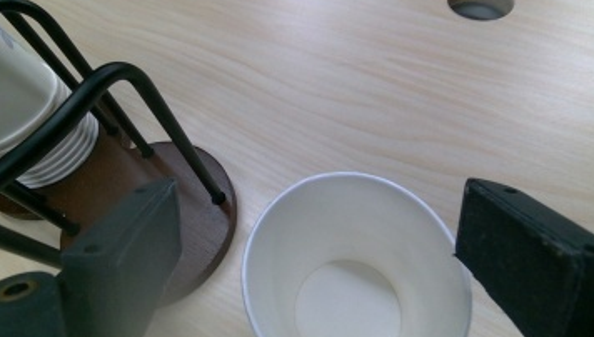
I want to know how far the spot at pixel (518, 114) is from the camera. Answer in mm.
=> ~233 mm
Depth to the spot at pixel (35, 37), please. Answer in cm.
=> ~18.3 cm
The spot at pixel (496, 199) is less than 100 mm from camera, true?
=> yes
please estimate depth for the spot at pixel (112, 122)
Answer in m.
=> ~0.248 m
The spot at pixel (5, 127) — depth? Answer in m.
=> ~0.192 m
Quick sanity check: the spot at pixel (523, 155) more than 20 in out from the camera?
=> no
